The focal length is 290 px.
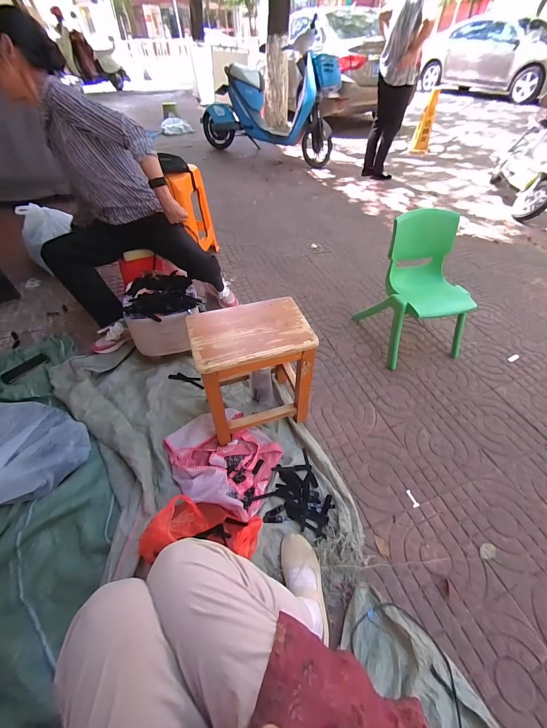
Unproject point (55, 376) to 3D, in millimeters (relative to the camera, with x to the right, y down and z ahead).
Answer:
(-755, 45, 990)

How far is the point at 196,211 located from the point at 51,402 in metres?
1.067

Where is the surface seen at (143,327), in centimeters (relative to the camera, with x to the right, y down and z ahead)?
(-44.6, -12.4, 97.8)

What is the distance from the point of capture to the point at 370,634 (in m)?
0.642

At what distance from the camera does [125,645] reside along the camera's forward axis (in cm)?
33.6

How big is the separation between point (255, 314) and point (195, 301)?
13.57 inches

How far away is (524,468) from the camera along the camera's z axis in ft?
2.933

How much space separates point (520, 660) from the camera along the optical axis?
620 mm

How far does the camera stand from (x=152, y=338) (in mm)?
1014

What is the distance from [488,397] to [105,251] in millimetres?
1642

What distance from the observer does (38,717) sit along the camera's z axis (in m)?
0.517

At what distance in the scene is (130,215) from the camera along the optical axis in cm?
112.3

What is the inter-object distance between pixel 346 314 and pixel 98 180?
3.707ft

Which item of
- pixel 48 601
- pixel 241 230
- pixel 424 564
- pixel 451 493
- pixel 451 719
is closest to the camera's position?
pixel 451 719

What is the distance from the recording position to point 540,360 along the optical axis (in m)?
1.173

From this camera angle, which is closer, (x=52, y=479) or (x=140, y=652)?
(x=140, y=652)

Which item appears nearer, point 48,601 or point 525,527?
point 48,601

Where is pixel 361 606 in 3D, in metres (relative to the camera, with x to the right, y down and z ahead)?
(0.199, 0.551, 0.648)

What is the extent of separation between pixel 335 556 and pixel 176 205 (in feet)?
4.107

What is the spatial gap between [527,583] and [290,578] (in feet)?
1.929

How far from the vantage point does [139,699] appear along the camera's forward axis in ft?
1.039

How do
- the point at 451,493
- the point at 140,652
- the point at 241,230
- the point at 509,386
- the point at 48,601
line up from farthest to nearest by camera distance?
the point at 241,230 > the point at 509,386 > the point at 451,493 > the point at 48,601 > the point at 140,652

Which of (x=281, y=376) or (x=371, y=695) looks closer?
(x=371, y=695)
